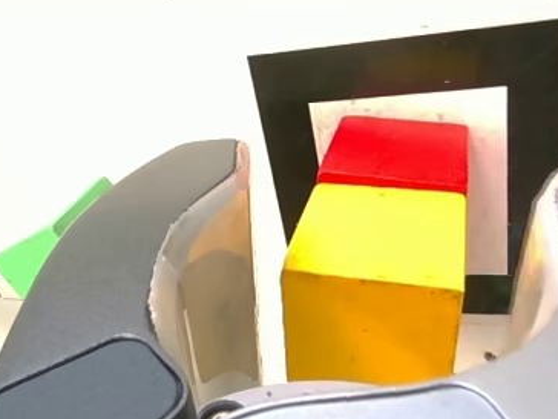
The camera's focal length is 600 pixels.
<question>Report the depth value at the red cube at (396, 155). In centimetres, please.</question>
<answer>17.4 centimetres</answer>
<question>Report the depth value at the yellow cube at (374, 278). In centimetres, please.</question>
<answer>13.3 centimetres</answer>
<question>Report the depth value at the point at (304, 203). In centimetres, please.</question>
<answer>22.1 centimetres</answer>
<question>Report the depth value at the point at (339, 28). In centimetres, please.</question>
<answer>18.4 centimetres</answer>
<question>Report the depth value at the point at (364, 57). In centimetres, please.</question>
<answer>18.7 centimetres</answer>
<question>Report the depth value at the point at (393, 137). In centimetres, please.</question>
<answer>18.5 centimetres</answer>
